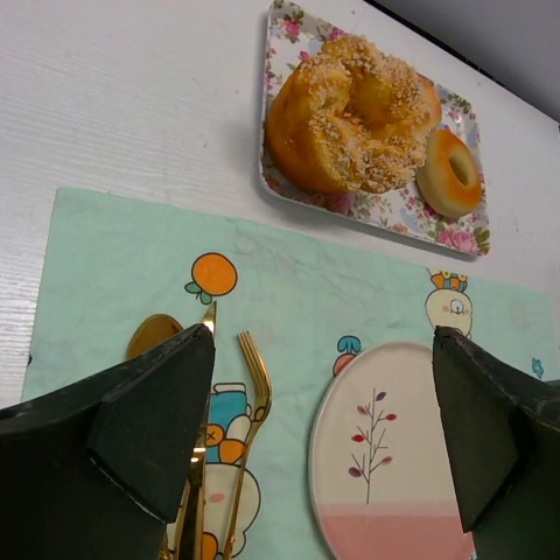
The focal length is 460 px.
| the mint placemat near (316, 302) approach depth from the fingertips (cm) | 15.4 |
| sideways move to the mint placemat (cm; positive means right) | -1.4 |
| distance, fingertips to the floral tray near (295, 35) (cm) | 40.6 |
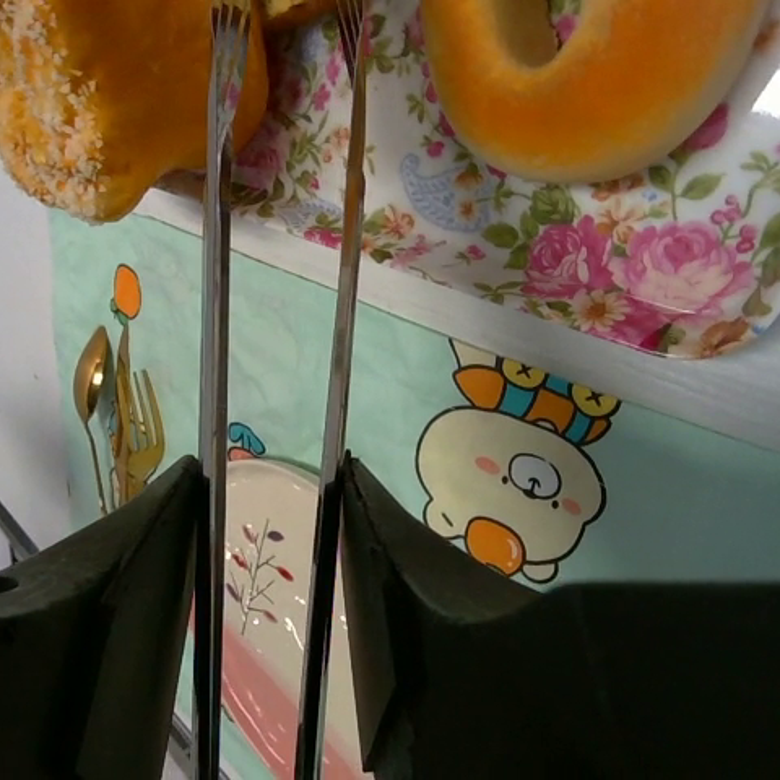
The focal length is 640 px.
| the floral tray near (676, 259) approach depth from the fingertips (cm) | 5.8 |
| sideways move to the floral tray (cm; use signs: + is right) | 10.9 |
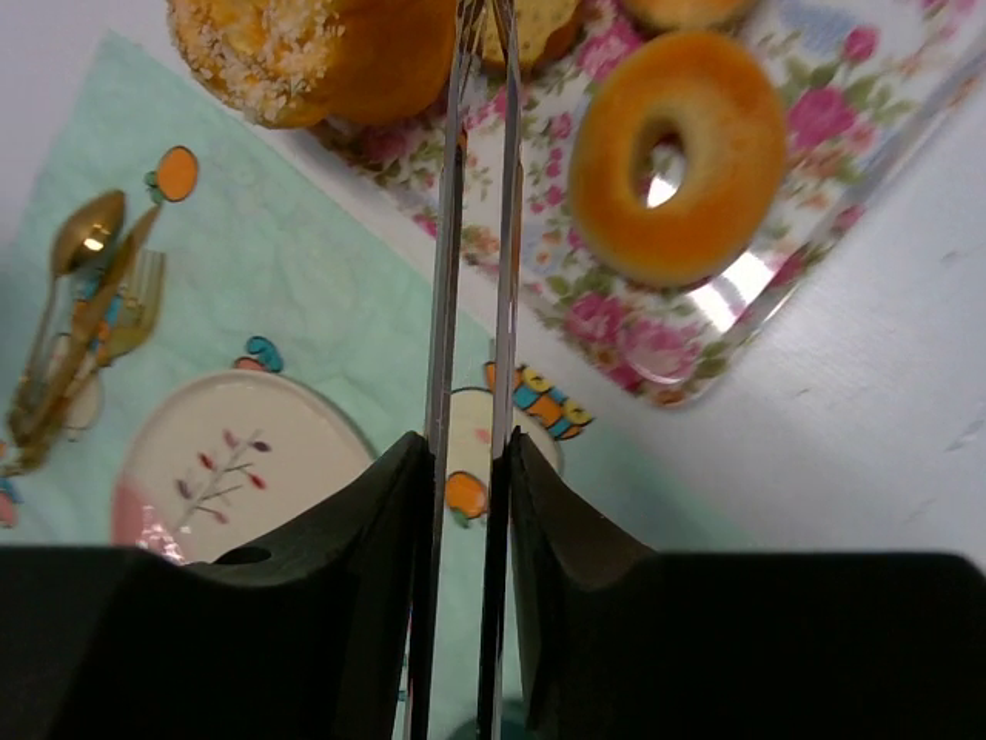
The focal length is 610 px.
| the floral tray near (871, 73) approach depth from the fingertips (cm) | 16.3 |
| sideways move to the floral tray (cm; count right as positive) | 15.5 |
